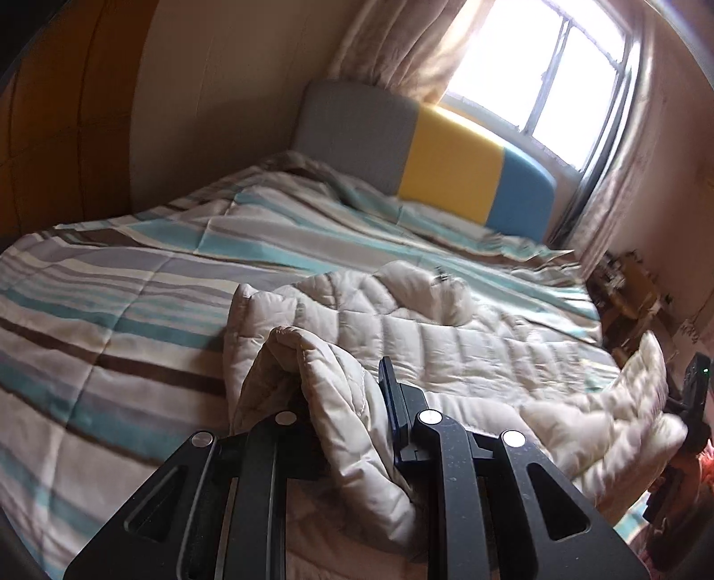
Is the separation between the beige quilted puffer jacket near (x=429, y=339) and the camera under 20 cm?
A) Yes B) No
B) No
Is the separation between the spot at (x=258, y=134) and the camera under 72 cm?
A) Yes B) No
B) No
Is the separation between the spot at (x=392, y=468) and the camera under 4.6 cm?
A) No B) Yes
A) No
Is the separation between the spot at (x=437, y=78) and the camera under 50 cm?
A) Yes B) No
B) No
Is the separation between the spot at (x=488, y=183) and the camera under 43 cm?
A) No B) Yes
A) No
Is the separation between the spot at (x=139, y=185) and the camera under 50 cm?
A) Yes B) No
B) No
